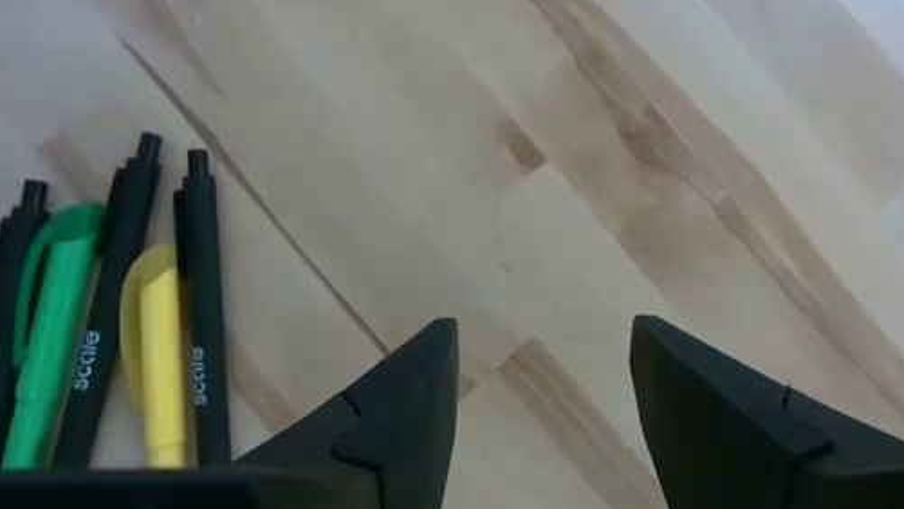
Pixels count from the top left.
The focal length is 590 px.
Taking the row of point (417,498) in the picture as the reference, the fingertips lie above it.
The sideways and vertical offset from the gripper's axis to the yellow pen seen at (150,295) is 0.12 m left and 0.02 m down.
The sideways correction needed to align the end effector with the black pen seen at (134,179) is 0.13 m left.
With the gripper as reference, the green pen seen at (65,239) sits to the left.
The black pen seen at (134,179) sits 0.19 m from the camera.
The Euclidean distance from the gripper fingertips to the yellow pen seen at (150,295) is 0.14 m.
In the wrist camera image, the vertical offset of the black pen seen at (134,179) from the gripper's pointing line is 0.01 m up.
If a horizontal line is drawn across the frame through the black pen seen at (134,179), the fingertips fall below it.
